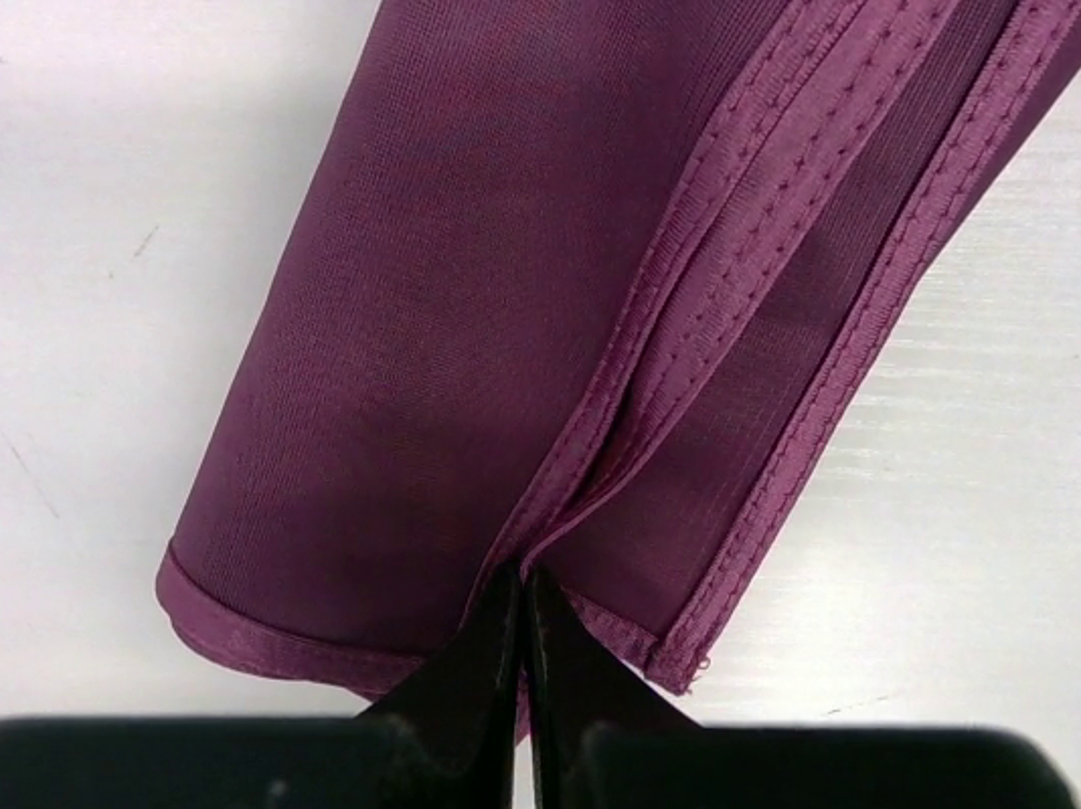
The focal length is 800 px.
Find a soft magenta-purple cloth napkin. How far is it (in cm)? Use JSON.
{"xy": [610, 247], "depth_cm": 12.8}
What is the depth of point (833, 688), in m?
0.161
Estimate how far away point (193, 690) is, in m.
0.172
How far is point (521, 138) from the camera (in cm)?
12.4
